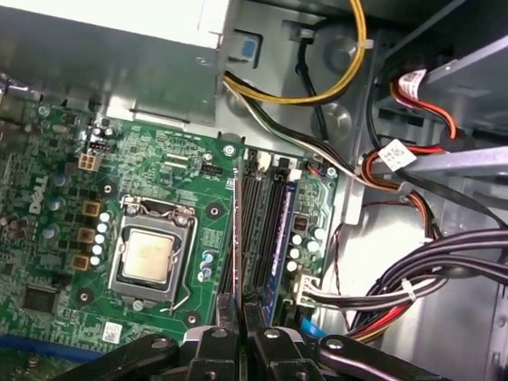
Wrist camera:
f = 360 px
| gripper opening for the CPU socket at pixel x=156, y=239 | 4.9 cm. |
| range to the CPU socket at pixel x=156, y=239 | 24.1 cm. |
